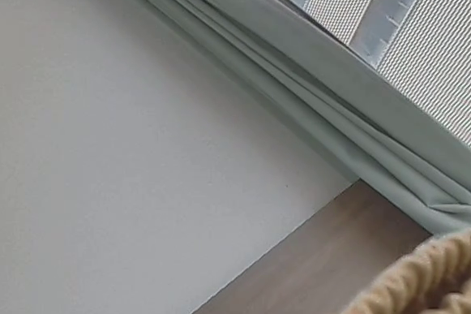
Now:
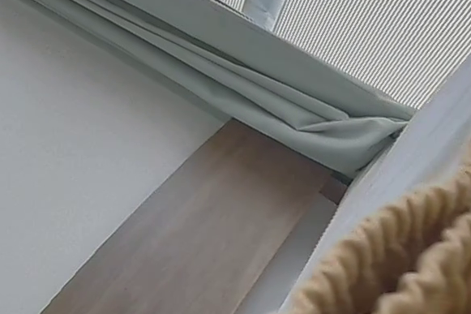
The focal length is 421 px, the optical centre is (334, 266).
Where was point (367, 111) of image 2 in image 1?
out of view
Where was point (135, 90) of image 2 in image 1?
[269, 134]
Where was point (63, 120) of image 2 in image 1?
[195, 152]
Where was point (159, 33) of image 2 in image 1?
[304, 85]
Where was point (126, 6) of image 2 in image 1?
[273, 51]
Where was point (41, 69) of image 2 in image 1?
[178, 96]
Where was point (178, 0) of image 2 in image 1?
[325, 53]
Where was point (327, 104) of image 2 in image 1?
[462, 186]
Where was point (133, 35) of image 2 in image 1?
[276, 80]
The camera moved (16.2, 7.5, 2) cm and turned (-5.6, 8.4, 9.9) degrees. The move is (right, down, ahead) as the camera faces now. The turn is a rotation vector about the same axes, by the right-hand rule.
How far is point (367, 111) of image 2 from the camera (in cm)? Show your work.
In image 1: out of view, so can't triangulate
Depth ≈ 115.9 cm
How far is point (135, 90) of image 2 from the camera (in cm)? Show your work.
In image 1: (269, 134)
Lens distortion: too large to triangulate
Depth ≈ 128.4 cm
